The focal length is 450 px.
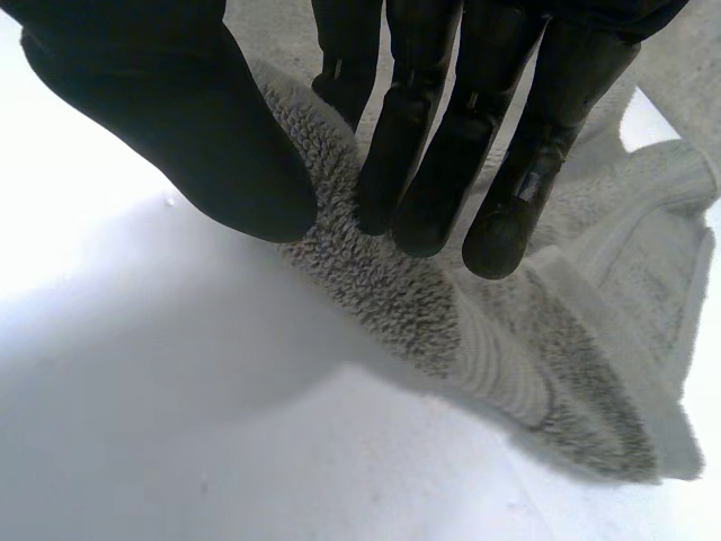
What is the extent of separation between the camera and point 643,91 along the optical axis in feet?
1.830

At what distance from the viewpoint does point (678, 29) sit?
520 mm

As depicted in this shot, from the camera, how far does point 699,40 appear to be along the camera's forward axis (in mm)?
509

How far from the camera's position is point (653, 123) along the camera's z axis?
0.514 meters

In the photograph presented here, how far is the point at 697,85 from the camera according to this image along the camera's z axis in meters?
0.519

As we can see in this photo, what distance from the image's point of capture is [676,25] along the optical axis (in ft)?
1.708
